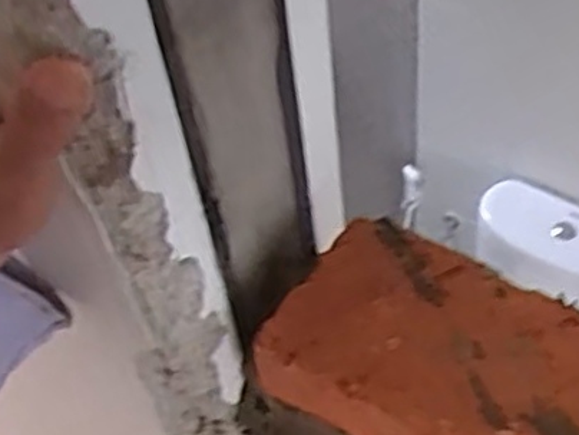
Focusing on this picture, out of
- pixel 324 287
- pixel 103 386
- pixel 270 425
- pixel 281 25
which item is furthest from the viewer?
pixel 103 386

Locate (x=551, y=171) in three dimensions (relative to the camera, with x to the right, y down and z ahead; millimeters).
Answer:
(595, -105, 2024)

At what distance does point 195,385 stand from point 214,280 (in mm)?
83

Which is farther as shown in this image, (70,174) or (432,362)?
(432,362)

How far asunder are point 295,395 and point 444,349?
0.078 metres

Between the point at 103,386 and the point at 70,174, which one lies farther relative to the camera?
the point at 103,386

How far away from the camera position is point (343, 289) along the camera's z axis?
1.427 ft

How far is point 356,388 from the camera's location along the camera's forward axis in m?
0.403

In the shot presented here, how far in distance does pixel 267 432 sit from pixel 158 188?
7.74 inches

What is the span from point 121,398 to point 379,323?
3.679 feet

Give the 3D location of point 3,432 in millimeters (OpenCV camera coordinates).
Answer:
(-490, 370, 1568)

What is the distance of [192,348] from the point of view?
0.436 m

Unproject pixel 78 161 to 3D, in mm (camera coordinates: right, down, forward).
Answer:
(-78, -20, 342)

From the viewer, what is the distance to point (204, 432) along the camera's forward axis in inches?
20.69

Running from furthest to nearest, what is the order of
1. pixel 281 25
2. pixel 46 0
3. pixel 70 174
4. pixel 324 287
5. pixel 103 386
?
pixel 103 386, pixel 324 287, pixel 281 25, pixel 70 174, pixel 46 0

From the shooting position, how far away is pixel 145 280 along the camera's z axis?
0.396 meters

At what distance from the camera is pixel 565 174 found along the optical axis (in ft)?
6.593

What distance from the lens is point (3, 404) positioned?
1534mm

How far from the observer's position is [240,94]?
1.242 ft

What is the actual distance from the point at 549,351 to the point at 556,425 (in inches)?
1.49

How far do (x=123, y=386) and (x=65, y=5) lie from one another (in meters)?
1.250

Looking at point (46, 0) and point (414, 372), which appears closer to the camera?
point (46, 0)

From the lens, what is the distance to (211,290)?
1.356ft
